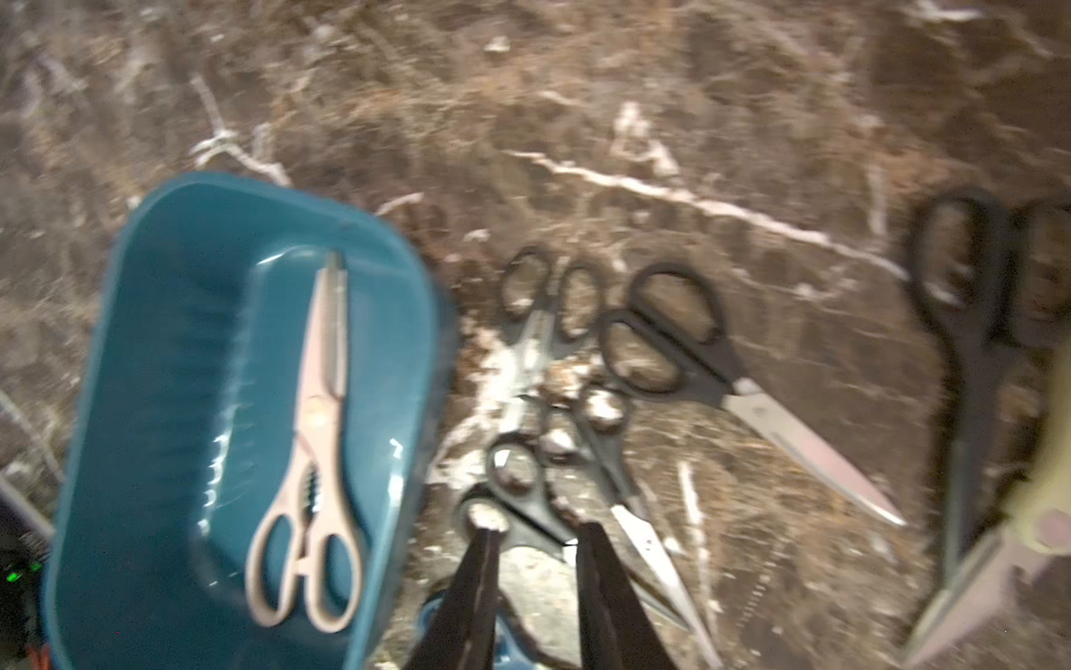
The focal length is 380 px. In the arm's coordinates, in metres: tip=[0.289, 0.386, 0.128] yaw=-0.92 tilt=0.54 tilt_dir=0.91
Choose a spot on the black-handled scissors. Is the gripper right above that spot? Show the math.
Black-handled scissors: at (715, 382)
Where the gripper would land: (564, 446)
Gap right in the image: about 0.077 m
Gap up in the image: about 0.035 m
Image right, in the arm's axes = (cos(yaw), sin(yaw)) = (cos(-0.92), sin(-0.92)) = (0.606, -0.796)
Image up, in the arm's axes = (-sin(yaw), cos(yaw)) = (0.796, 0.606)
Move = gap right * image right + gap up * image up = 0.077 * (0.606, -0.796) + 0.035 * (0.796, 0.606) = (0.075, -0.040) m
Goal = tip + move = (0.289, 0.386) + (0.075, -0.040) = (0.364, 0.346) m
Distance to move = sqrt(0.075^2 + (-0.040)^2) = 0.085 m
Lined up (within 0.02 m)? 0.085 >= 0.02, so no
